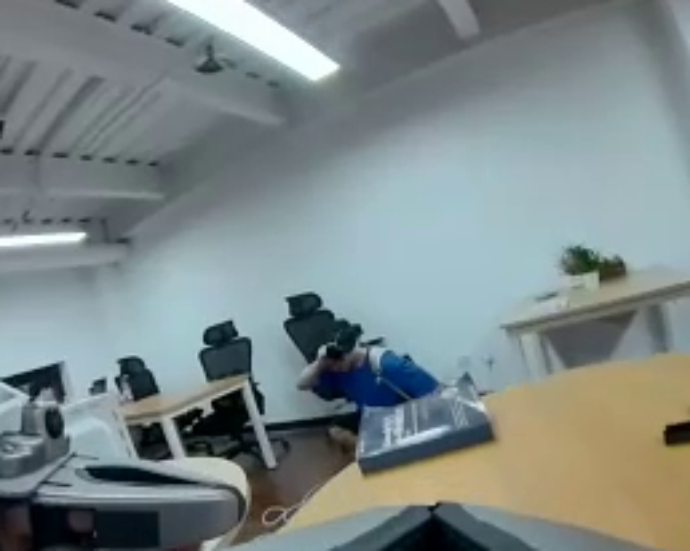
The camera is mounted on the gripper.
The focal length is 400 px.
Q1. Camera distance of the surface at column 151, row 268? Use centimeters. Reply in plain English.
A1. Seen from the camera, the surface at column 151, row 268 lies at a depth of 462cm.

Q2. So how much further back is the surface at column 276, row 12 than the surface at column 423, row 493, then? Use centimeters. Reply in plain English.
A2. The offset in depth of the surface at column 276, row 12 relative to the surface at column 423, row 493 is 190cm.

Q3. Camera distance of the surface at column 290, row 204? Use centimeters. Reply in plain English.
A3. The surface at column 290, row 204 sits 357cm from the camera.

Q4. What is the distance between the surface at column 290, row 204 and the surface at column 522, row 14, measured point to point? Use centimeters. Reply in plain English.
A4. From the surface at column 290, row 204 to the surface at column 522, row 14 it is 236cm.

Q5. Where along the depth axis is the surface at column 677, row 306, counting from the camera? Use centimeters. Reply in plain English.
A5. The surface at column 677, row 306 appears at a camera distance of 207cm.

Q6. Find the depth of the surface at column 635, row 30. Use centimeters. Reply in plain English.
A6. The depth of the surface at column 635, row 30 is 208cm.

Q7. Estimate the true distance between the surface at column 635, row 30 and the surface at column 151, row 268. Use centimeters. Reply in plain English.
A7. The distance from the surface at column 635, row 30 to the surface at column 151, row 268 is 507cm.

